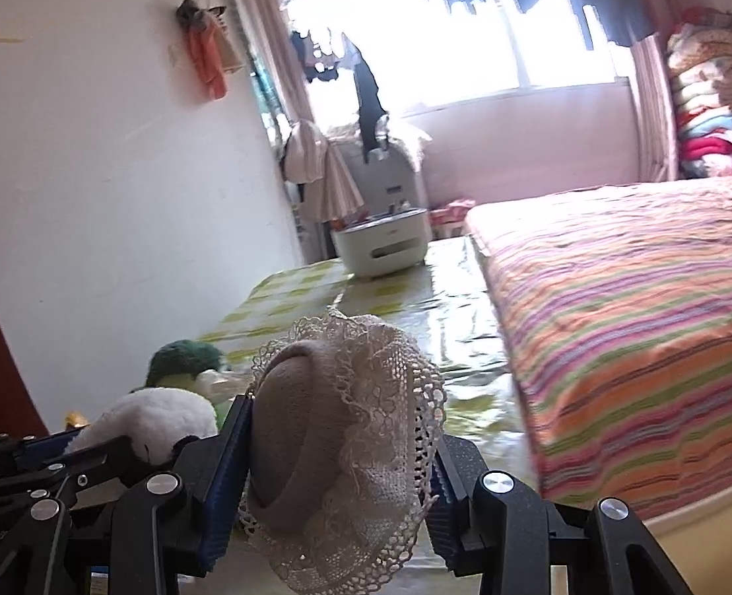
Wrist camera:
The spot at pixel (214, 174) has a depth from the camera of 1.24 m.
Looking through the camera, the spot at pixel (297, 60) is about 1.73 m away.
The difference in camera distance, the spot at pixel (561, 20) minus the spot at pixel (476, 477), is 2.01 m.
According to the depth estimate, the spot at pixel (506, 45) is 2.28 m from the camera.
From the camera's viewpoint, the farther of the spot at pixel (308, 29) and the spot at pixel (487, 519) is the spot at pixel (308, 29).
